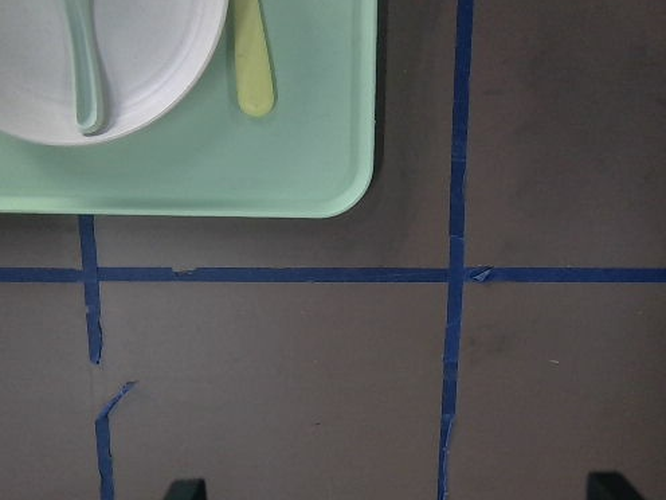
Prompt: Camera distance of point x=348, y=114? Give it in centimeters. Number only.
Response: 39.7

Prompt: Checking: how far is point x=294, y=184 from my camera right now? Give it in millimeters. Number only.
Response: 406

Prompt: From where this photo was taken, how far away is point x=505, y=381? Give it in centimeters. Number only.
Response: 43.3

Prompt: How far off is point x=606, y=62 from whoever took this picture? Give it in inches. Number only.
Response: 15.5

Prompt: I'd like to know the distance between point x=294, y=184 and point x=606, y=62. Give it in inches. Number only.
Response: 8.3

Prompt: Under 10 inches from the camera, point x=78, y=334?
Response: no

